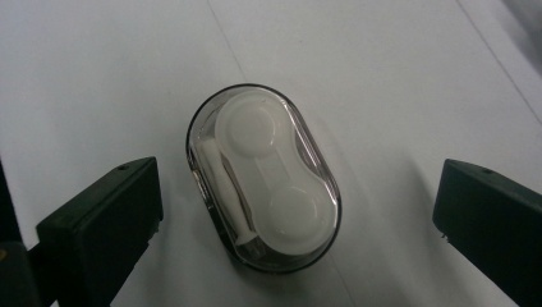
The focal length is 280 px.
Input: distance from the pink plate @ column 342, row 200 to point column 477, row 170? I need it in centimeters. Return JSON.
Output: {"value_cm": null}
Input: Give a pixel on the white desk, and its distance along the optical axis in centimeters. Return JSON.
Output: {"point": [384, 77], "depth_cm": 11.2}
